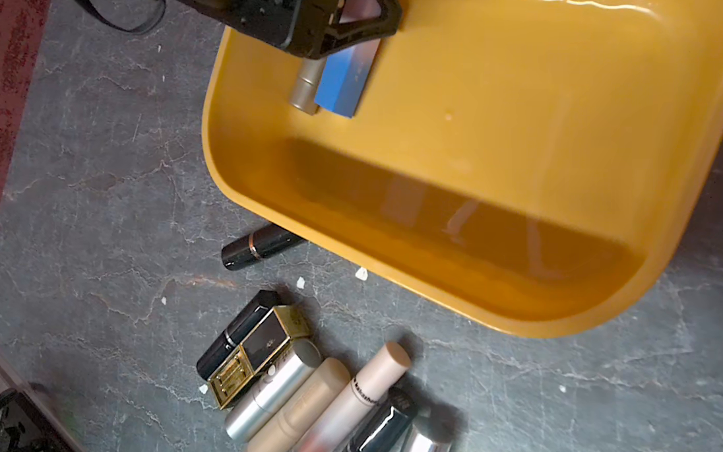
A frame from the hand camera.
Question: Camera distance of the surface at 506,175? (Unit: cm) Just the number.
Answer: 23.0

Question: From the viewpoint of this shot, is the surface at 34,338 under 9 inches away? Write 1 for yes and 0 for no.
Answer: 0

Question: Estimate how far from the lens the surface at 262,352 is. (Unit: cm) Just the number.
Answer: 28.3

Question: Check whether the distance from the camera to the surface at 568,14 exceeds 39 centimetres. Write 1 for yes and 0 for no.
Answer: 0

